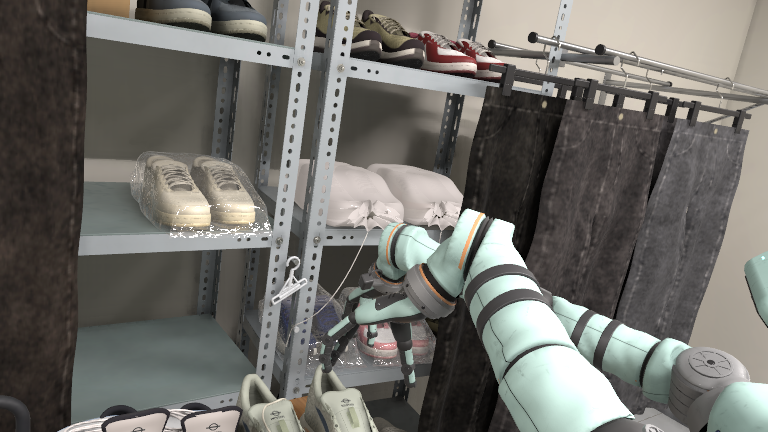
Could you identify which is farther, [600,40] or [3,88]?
[600,40]

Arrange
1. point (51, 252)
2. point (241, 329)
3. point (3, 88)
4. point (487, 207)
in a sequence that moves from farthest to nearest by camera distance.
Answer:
1. point (241, 329)
2. point (487, 207)
3. point (51, 252)
4. point (3, 88)

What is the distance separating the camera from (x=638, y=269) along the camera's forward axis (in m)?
1.706

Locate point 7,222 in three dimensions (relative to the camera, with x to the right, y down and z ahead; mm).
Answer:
(-555, 10, 866)

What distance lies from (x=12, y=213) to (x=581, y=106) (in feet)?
3.734

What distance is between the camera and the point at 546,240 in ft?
4.615

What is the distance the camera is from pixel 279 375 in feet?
4.514

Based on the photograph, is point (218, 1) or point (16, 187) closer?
point (16, 187)

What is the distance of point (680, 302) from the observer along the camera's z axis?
185.4cm

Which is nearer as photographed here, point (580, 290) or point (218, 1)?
point (218, 1)

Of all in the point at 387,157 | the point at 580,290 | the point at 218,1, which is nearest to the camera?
the point at 218,1

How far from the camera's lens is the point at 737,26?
9.177ft

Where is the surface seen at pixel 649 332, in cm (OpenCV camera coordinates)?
(80.8, 35.4, 178.8)

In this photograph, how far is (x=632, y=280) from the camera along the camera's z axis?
1.713 m

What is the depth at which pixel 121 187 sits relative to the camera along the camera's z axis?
1.324 meters

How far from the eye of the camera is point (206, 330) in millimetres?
1498

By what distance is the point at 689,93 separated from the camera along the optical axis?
81.79 inches

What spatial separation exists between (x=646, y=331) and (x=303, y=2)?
1.382 m

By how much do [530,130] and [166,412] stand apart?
3.134ft

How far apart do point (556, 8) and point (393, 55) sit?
41.54 inches

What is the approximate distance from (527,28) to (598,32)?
392 millimetres

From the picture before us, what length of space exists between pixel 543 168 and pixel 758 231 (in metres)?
2.014

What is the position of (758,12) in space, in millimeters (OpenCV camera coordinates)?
(1799, -978, 2824)
